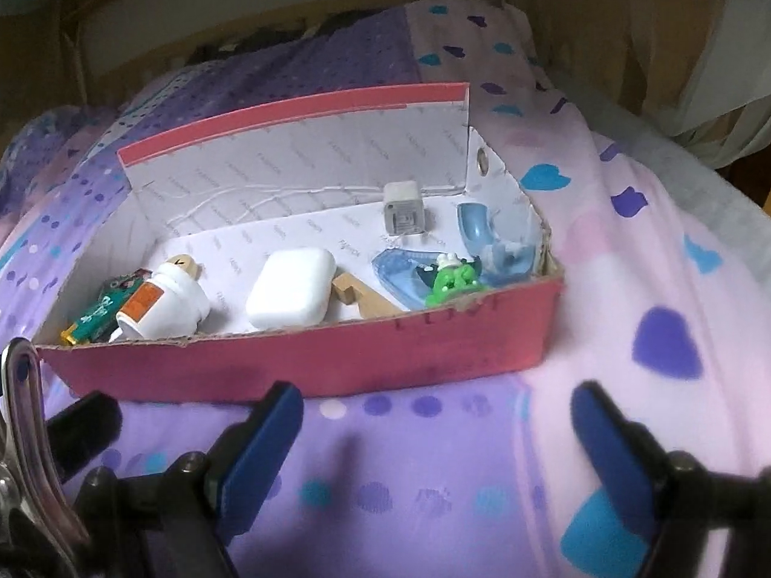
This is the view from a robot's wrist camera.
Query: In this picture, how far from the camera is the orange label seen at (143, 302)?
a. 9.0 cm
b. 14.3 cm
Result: b. 14.3 cm
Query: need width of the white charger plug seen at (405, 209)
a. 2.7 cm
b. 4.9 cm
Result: a. 2.7 cm
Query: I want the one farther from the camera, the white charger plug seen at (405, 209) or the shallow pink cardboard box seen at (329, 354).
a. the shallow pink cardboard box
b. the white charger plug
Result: b. the white charger plug
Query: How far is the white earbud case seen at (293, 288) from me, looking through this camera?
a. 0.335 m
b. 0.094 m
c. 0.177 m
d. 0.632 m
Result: c. 0.177 m
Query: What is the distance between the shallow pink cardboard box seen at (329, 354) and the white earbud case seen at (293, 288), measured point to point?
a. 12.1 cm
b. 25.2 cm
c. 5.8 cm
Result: c. 5.8 cm
